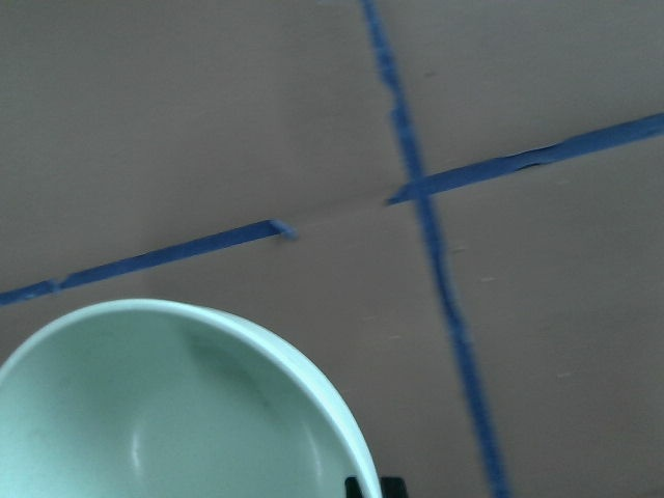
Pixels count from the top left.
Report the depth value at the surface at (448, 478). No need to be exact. Somewhere near 26 centimetres.
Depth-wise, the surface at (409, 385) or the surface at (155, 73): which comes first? The surface at (409, 385).
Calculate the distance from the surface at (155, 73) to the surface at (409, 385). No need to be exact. They're about 26 centimetres apart.
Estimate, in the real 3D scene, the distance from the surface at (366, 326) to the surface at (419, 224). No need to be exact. Around 7 centimetres.
